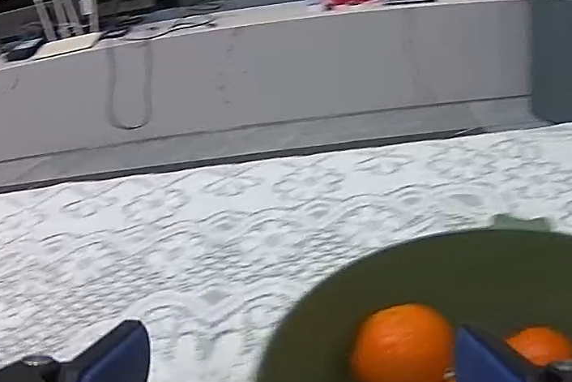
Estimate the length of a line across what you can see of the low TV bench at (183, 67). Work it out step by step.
Actual span ≈ 31.5 cm
Edges: (179, 29), (192, 133)
Span in the image = √((192 - 179)² + (133 - 29)²) = 105 px
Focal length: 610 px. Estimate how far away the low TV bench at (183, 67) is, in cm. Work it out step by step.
Distance = focal length × actual span / span in the image = 610 × 31.5 / 105 = 183.0 cm
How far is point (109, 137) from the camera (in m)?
1.811
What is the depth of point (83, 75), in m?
1.722
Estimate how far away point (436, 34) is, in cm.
169.5
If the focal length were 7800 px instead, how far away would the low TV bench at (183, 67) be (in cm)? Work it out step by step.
Distance = focal length × actual span / span in the image = 7800 × 31.5 / 105 = 2340.0 cm
